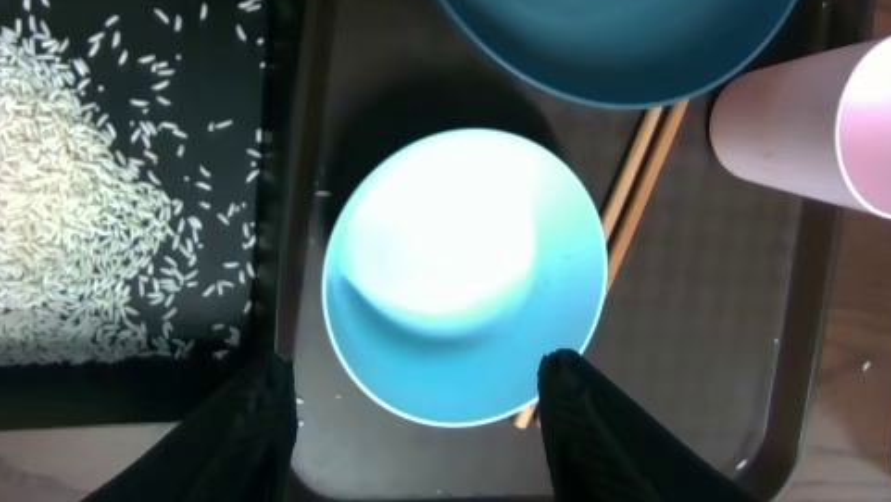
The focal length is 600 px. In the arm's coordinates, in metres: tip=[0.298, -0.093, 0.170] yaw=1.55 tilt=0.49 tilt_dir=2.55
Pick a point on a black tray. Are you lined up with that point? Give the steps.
Black tray: at (710, 332)
Where the gripper would land: (297, 228)
Error right in the image ≈ 0.222 m
Error up in the image ≈ -0.064 m
Image right, in the arm's axes = (cos(yaw), sin(yaw)) = (cos(1.55), sin(1.55)) = (0.021, 1.000)
Image up, in the arm's axes = (-sin(yaw), cos(yaw)) = (-1.000, 0.021)
Move = error right * image right + error up * image up = 0.222 * (0.021, 1.000) + (-0.064) * (-1.000, 0.021) = (0.069, 0.221) m
Target = tip + move = (0.298, -0.093) + (0.069, 0.221) = (0.367, 0.128) m
Length of the move = sqrt(0.069^2 + 0.221^2) = 0.232 m
Lined up (within 0.02 m)? 0.232 >= 0.02, so no
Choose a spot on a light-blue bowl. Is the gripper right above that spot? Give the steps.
Light-blue bowl: at (441, 347)
Where the gripper would land: (297, 228)
Error right in the image ≈ 0.066 m
Error up in the image ≈ -0.057 m
Image right, in the arm's axes = (cos(yaw), sin(yaw)) = (cos(1.55), sin(1.55)) = (0.021, 1.000)
Image up, in the arm's axes = (-sin(yaw), cos(yaw)) = (-1.000, 0.021)
Move = error right * image right + error up * image up = 0.066 * (0.021, 1.000) + (-0.057) * (-1.000, 0.021) = (0.058, 0.065) m
Target = tip + move = (0.298, -0.093) + (0.058, 0.065) = (0.356, -0.028) m
Length of the move = sqrt(0.058^2 + 0.065^2) = 0.087 m
Lined up (within 0.02 m)? 0.087 >= 0.02, so no
